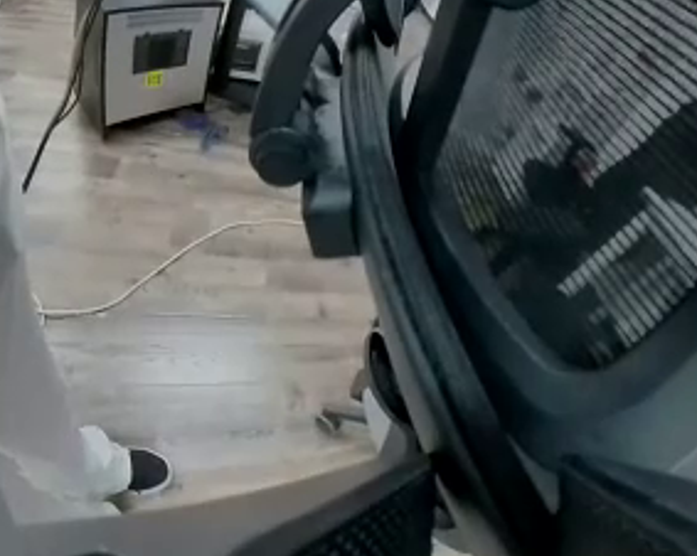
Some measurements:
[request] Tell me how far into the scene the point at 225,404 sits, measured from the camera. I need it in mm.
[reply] 1019 mm
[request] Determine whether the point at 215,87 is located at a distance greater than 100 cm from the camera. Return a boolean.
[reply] True
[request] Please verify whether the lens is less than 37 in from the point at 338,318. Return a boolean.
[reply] False
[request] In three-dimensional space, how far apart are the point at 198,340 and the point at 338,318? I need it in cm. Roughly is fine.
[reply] 42 cm
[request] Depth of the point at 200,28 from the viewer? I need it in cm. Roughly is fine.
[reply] 124 cm
